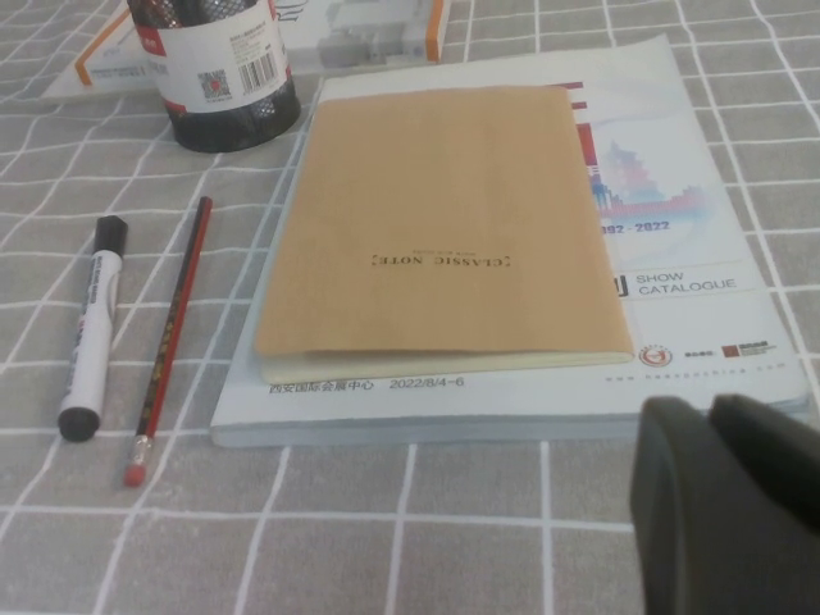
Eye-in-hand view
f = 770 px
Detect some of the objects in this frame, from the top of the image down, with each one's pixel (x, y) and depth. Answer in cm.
white and orange box: [322, 37]; 53.5 cm
brown notebook: [441, 231]; 34.0 cm
white catalogue book: [704, 322]; 29.6 cm
white marker pen: [81, 406]; 30.9 cm
red and black pencil: [135, 474]; 29.1 cm

